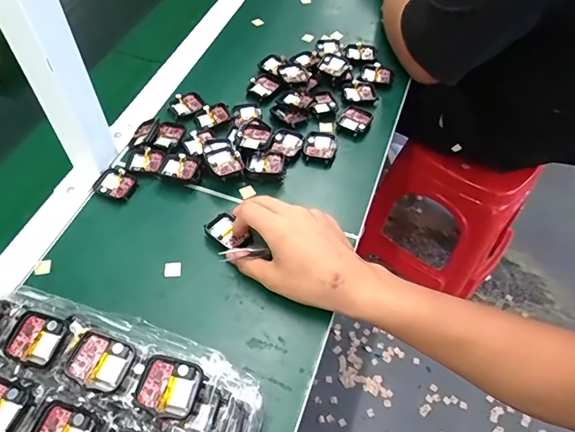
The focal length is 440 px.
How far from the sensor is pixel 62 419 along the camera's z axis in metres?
0.276

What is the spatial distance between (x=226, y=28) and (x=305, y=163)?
0.327 metres

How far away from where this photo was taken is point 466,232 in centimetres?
104.6

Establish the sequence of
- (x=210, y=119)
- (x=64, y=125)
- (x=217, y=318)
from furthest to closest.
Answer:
(x=210, y=119), (x=64, y=125), (x=217, y=318)

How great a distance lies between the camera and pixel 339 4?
2.501 ft

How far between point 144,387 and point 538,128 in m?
0.895

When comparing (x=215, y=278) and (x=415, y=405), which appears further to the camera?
(x=415, y=405)

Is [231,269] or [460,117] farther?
[460,117]

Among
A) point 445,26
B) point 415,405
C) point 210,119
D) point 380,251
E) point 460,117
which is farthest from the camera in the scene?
point 380,251

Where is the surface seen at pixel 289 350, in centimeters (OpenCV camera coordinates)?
(0.1, 12.2, 39.2)

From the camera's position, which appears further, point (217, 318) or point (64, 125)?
point (64, 125)

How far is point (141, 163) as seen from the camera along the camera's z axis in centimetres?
50.3

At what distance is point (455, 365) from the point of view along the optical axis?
1.324ft

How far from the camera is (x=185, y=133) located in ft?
1.766

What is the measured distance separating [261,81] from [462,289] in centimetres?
85.1

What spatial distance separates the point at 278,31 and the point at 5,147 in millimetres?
533

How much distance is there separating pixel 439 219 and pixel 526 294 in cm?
31.3

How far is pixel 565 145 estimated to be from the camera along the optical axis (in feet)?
2.974

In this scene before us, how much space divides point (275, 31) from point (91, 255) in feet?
1.522

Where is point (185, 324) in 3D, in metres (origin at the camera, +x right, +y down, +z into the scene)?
(-0.096, 0.102, 0.400)

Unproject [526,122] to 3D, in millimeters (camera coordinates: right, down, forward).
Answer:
(469, -185, 923)

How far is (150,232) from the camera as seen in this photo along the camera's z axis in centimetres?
45.0

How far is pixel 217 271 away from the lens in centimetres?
43.2
